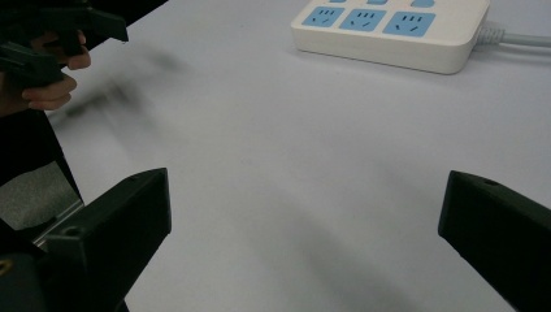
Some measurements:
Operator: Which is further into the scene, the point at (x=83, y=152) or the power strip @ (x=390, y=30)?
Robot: the point at (x=83, y=152)
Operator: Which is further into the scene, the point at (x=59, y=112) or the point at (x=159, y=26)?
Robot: the point at (x=159, y=26)
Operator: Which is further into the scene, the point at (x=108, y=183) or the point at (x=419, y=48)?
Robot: the point at (x=108, y=183)
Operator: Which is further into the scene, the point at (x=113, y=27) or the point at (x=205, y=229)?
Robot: the point at (x=113, y=27)
